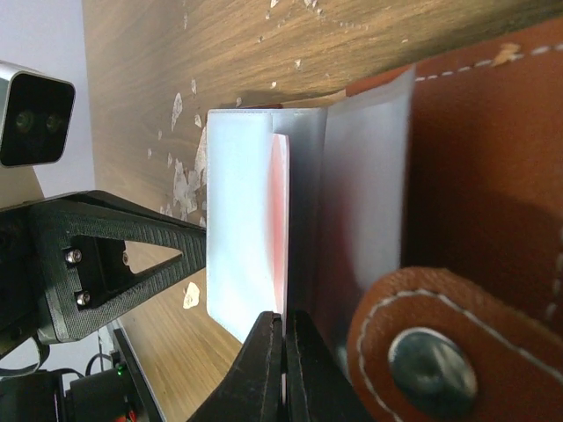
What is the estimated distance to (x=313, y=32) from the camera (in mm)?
109

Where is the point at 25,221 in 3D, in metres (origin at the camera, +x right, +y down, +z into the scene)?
(-0.111, 0.004, 0.147)

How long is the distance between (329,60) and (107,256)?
15.0 cm

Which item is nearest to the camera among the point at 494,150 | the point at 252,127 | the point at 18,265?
the point at 494,150

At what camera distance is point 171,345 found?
10.77 inches

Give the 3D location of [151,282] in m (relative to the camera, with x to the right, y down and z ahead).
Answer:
(-0.063, 0.034, 0.165)

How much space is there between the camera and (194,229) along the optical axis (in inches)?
6.70

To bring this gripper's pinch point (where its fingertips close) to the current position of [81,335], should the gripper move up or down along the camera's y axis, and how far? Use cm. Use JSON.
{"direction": "down", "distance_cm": 2.5}

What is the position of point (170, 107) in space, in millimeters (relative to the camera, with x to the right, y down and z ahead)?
(-74, -69, 225)

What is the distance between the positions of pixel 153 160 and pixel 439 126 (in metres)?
0.24

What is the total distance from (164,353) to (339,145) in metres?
0.27

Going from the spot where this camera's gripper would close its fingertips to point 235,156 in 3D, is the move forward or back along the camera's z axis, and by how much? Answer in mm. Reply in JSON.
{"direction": "forward", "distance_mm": 38}

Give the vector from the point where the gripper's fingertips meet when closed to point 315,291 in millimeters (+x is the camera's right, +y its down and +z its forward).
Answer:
(10, -8, 14)

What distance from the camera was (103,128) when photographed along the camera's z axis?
45.0 centimetres

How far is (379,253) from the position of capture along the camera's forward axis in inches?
3.23

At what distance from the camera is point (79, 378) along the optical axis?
0.39 metres

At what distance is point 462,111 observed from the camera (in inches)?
2.46

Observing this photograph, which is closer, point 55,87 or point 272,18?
point 272,18

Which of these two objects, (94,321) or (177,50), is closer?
(94,321)

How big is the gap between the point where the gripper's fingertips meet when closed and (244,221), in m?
0.05

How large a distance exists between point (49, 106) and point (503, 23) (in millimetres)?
183

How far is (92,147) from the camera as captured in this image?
0.54 metres

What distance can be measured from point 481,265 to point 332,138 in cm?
5.2

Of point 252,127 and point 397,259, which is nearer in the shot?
point 397,259

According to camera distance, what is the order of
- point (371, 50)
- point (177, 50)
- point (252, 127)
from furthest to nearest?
point (177, 50) → point (252, 127) → point (371, 50)

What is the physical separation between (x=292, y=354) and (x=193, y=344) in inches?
7.05

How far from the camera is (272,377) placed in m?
0.06
